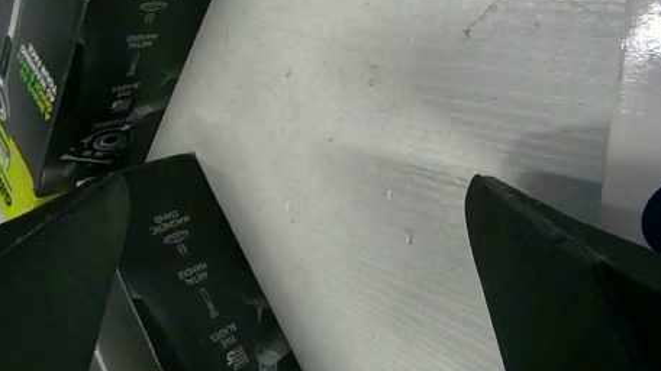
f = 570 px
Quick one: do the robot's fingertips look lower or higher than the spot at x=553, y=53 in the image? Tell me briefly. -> The robot's fingertips are lower in the image.
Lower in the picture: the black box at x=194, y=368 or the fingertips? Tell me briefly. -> In the picture, the black box at x=194, y=368 appears lower than the fingertips.
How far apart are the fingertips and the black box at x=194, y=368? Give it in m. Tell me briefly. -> Roughly 0.10 meters.
